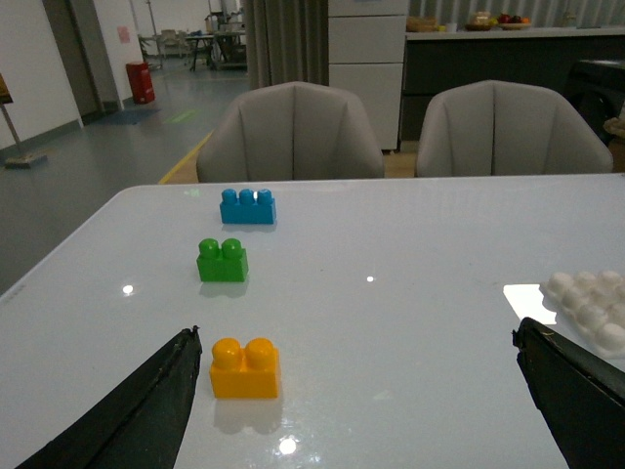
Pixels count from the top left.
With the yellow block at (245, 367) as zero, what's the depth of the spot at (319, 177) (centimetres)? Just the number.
67.9
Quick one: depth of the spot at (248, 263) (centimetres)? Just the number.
59.1
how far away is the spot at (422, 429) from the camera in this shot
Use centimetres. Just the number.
34.7
